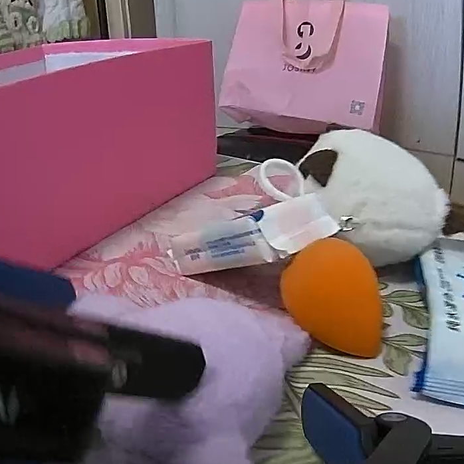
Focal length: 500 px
**Looking at the orange egg-shaped sponge, how wide is it? Give it in cm. Use a full sentence.**
The breadth of the orange egg-shaped sponge is about 4.1 cm.

**From where this photo was taken, how far away is the pink cardboard box? Give it in cm. Use a full sentence.**
From where the picture was taken, the pink cardboard box is about 23.6 cm away.

**what's the real distance the pink cardboard box at column 21, row 157 to the orange egg-shaped sponge at column 332, row 295
Give it in cm. Use a full sentence.**
The distance separating the pink cardboard box at column 21, row 157 and the orange egg-shaped sponge at column 332, row 295 is roughly 16.2 cm.

